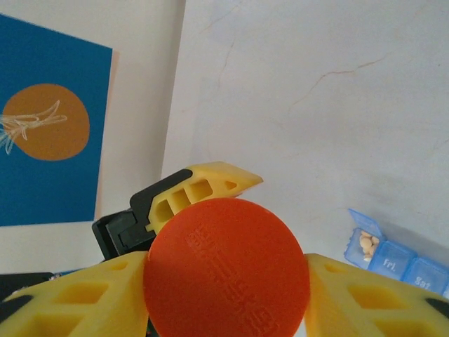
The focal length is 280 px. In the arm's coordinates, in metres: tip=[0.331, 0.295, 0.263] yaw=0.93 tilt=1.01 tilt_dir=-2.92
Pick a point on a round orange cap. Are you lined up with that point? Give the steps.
Round orange cap: at (226, 270)
Going straight down, the gripper lands at: (227, 267)
Error right in the picture: about 0.013 m
Error up in the picture: about 0.003 m
Picture right, in the arm's axes = (cos(yaw), sin(yaw)) = (cos(0.93), sin(0.93)) = (0.598, 0.802)
Picture up, in the arm's axes = (-sin(yaw), cos(yaw)) = (-0.802, 0.598)
Move = error right * picture right + error up * picture up = 0.013 * (0.598, 0.802) + 0.003 * (-0.802, 0.598) = (0.005, 0.012) m
New position = tip + move = (0.331, 0.295) + (0.005, 0.012) = (0.336, 0.307) m
Distance to move = sqrt(0.005^2 + 0.012^2) = 0.013 m
Lined up (within 0.02 m)? 0.013 < 0.02, so yes
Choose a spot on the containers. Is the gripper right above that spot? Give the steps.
Containers: at (393, 257)
Going straight down, the gripper lands at: (227, 267)
Error right in the picture: about -0.029 m (as if seen from straight overhead; perspective puts the point's pixel right of the landing spot)
Error up in the picture: about -0.031 m (as if seen from straight overhead; perspective puts the point's pixel above the landing spot)
Picture right, in the arm's axes = (cos(yaw), sin(yaw)) = (cos(0.93), sin(0.93)) = (0.598, 0.802)
Picture up, in the arm's axes = (-sin(yaw), cos(yaw)) = (-0.802, 0.598)
Move = error right * picture right + error up * picture up = -0.029 * (0.598, 0.802) + (-0.031) * (-0.802, 0.598) = (0.008, -0.042) m
New position = tip + move = (0.331, 0.295) + (0.008, -0.042) = (0.339, 0.253) m
Distance to move = sqrt(0.008^2 + (-0.042)^2) = 0.043 m
Lined up (within 0.02 m)? 0.043 >= 0.02, so no
